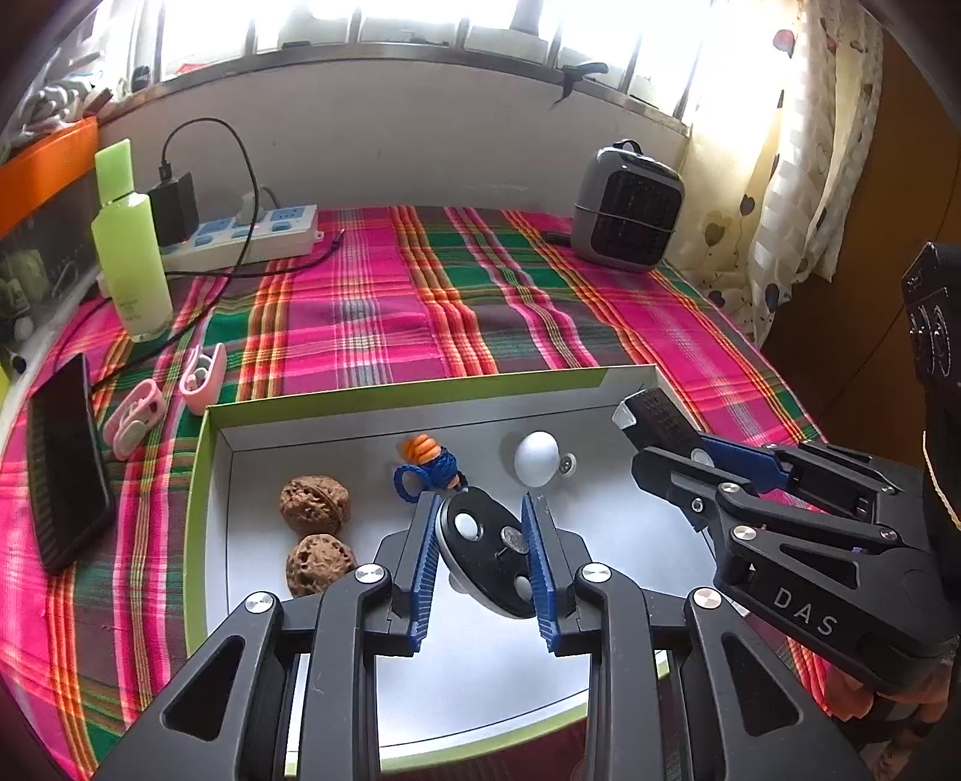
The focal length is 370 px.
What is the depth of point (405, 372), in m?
0.213
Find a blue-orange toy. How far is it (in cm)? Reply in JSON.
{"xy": [430, 472], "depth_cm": 15.4}
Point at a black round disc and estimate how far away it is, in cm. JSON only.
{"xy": [490, 550], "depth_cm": 10.1}
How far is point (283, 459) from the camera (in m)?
0.161
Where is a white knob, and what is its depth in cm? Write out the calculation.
Pixel: (538, 460)
Edge pixels: (522, 483), (558, 445)
Size in pixels = sqrt((558 - 522)^2 + (483 - 445)^2) = 52 px
Real size: about 2.4 cm
Distance from the camera = focal length * real size / size in pixels = 370 * 2.4 / 52 = 17.1 cm
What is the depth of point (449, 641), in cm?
12.5
